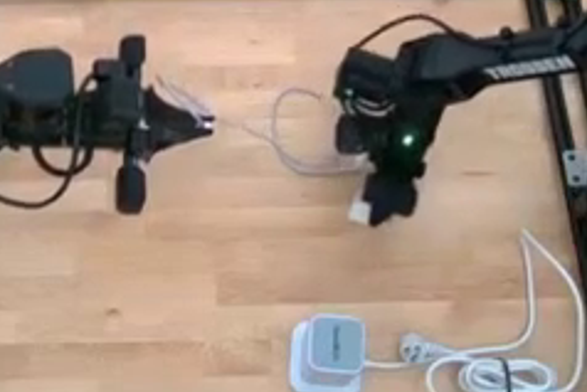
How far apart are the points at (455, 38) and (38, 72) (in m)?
0.435
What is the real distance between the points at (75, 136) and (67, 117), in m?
0.022
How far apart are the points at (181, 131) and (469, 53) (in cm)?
31.5
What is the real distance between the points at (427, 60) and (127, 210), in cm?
35.9
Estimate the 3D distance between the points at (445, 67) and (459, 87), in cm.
2.6
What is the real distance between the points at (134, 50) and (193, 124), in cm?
10.2
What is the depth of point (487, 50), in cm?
80.8
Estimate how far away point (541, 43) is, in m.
0.761
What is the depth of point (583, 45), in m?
0.722
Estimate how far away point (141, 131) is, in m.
0.824
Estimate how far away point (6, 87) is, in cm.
73.5
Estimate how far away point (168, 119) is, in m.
0.854
